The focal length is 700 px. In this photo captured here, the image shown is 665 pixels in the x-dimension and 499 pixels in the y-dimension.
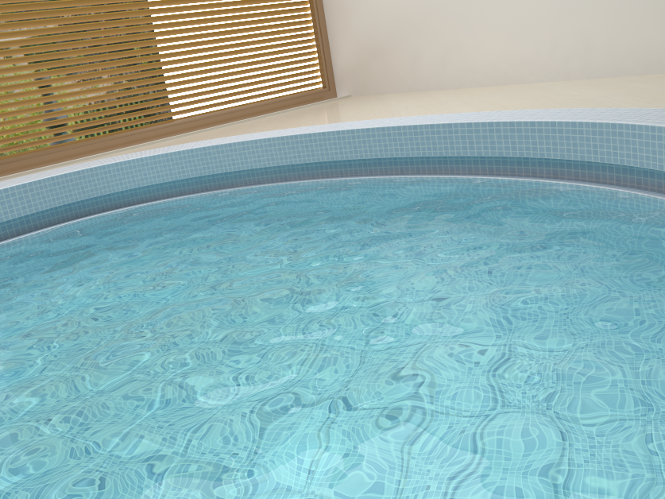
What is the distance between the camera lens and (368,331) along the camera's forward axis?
7.42ft

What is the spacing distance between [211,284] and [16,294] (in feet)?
3.34

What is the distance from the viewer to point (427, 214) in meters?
3.52

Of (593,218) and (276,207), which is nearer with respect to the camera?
(593,218)

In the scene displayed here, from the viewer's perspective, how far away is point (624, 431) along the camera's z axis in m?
1.54

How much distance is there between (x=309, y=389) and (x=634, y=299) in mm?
1052

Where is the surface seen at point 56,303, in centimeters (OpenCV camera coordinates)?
(-120, 23, 307)

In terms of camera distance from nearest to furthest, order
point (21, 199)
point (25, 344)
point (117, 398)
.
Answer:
point (117, 398) < point (25, 344) < point (21, 199)

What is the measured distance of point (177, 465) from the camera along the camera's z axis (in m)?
1.69

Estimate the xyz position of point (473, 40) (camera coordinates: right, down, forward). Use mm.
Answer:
(1331, -1974, 6612)

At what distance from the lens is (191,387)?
208 centimetres

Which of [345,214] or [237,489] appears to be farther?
[345,214]

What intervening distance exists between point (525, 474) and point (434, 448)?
0.72ft

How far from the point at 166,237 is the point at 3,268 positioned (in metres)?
0.87

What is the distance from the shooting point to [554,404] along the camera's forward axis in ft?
5.52

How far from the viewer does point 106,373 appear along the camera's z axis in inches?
89.5

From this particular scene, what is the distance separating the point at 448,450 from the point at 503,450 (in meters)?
0.12

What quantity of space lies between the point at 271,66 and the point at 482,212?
4.90 metres

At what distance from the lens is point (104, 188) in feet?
15.8

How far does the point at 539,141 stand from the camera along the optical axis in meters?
3.74

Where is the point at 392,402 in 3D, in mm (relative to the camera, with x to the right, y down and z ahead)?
(153, 391, 1813)

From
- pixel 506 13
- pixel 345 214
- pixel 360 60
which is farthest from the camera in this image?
pixel 360 60

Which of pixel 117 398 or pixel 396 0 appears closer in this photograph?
pixel 117 398
